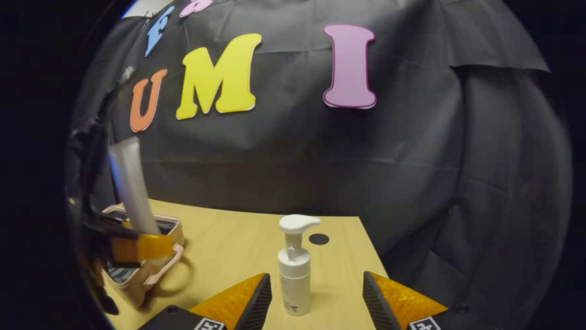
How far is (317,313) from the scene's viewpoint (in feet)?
0.852

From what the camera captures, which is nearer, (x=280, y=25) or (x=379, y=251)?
(x=280, y=25)

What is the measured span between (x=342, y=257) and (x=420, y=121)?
542 mm

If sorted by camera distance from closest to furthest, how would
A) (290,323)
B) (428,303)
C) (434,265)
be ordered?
(428,303), (290,323), (434,265)

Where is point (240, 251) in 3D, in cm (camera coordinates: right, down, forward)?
(-12.9, 22.6, 44.7)

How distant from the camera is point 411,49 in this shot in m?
0.550

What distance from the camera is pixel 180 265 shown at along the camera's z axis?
370mm

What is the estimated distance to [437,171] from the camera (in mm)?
619

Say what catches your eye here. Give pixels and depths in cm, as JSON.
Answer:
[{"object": "bottle", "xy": [294, 271], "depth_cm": 23.6}]

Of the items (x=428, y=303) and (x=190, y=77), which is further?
(x=190, y=77)

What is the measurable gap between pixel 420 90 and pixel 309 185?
0.525 metres

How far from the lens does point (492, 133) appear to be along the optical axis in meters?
0.477

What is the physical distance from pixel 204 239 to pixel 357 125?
56.2 cm

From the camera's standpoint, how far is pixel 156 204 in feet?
2.365

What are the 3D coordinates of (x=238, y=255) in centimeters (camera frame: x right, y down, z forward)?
(-13.2, 22.9, 42.9)

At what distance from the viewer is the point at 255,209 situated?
0.689 meters

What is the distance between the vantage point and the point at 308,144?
0.615m

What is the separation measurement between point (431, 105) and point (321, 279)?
68.7cm
